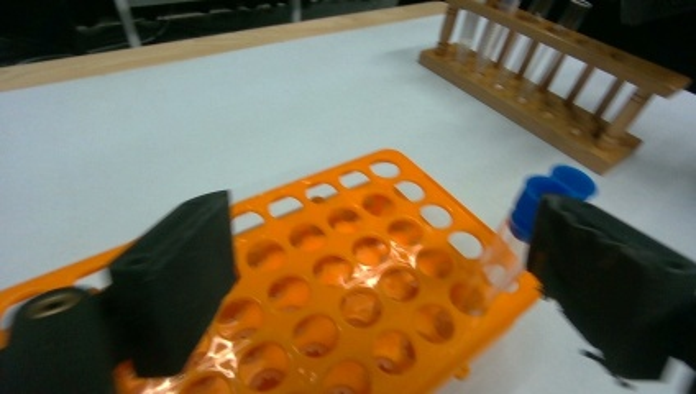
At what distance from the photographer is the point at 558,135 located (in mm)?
333

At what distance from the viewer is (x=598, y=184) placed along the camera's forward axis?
1.006 ft

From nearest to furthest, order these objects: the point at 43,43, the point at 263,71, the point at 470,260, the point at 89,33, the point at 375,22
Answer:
the point at 470,260 → the point at 263,71 → the point at 375,22 → the point at 43,43 → the point at 89,33

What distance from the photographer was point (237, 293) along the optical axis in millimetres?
152

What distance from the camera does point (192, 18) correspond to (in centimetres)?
195.4

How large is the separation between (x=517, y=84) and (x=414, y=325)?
1.119 ft

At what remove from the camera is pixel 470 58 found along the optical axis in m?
0.432

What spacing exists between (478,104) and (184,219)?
37.1 cm

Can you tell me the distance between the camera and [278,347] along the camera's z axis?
140mm

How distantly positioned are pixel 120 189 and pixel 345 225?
17.4 cm

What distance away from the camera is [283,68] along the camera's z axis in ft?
1.306

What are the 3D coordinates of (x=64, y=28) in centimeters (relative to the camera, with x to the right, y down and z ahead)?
(-105.5, -63.0, 131.8)

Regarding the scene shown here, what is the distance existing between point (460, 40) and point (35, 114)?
0.417 metres

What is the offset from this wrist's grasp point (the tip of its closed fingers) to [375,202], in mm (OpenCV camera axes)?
(6, -5, 91)

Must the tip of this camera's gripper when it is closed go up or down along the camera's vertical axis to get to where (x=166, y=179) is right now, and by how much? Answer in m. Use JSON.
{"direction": "up", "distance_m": 0.021}

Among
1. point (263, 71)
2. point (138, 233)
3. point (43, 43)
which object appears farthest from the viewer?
point (43, 43)

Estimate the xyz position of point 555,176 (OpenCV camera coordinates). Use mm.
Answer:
(73, -8, 125)

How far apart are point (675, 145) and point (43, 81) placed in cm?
66.0

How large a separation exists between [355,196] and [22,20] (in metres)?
1.807

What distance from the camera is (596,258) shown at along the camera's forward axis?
0.068 meters

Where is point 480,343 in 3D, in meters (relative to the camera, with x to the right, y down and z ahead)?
(0.056, 0.062, 0.150)

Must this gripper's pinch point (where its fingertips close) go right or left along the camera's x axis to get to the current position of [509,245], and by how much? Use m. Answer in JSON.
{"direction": "right", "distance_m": 0.050}

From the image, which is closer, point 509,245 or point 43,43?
point 509,245

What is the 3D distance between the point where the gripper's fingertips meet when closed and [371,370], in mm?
62

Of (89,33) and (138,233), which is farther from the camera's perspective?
(89,33)

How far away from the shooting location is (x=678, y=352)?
6.0 centimetres
